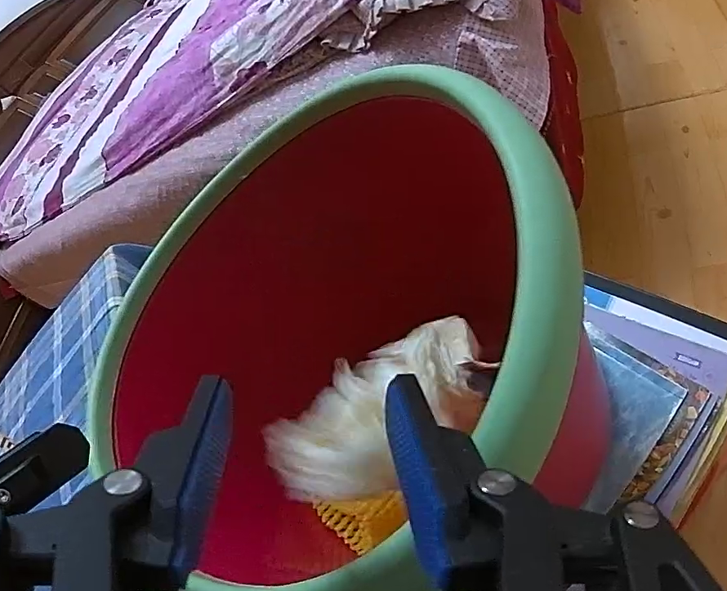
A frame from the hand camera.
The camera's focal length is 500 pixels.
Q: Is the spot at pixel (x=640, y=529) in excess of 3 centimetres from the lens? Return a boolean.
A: True
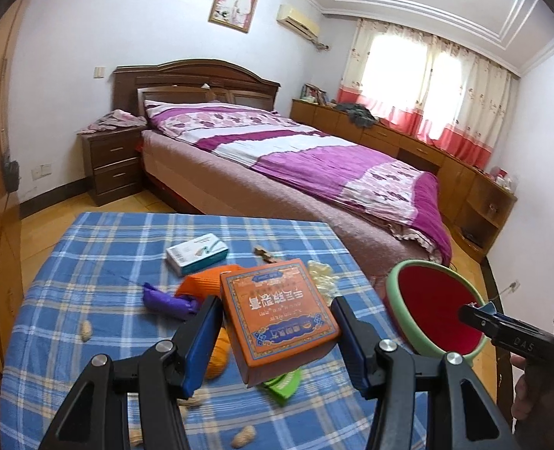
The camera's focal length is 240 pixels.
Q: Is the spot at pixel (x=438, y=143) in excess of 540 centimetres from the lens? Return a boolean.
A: False
